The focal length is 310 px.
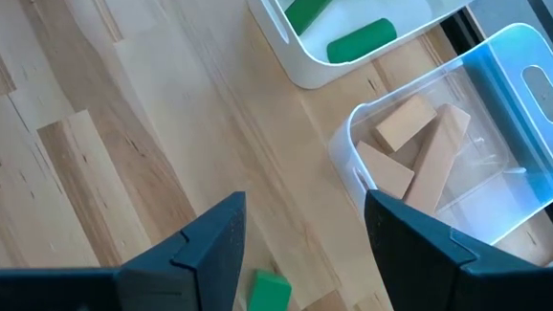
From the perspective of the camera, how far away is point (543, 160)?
0.298m

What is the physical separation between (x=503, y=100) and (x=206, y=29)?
30.7 centimetres

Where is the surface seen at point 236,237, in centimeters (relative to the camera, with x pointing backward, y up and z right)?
(-9.0, -2.4, -1.1)

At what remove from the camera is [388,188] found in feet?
0.945

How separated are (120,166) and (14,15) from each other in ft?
0.546

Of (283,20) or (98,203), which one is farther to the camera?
(98,203)

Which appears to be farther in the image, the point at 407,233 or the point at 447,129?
the point at 447,129

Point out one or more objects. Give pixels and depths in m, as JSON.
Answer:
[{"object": "green cube", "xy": [269, 294], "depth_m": 0.251}]

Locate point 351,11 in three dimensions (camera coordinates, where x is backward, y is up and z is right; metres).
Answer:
(-0.321, 0.150, 0.079)

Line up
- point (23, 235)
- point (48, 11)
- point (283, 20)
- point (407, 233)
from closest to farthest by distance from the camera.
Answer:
point (407, 233) < point (283, 20) < point (23, 235) < point (48, 11)

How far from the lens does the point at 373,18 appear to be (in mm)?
323

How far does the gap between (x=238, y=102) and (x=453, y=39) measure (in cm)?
24.4

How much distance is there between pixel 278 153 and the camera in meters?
0.295

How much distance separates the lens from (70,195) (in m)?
0.264

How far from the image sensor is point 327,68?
0.776 feet

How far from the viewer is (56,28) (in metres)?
0.279

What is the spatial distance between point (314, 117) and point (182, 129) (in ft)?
0.412

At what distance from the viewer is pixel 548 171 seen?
0.297m
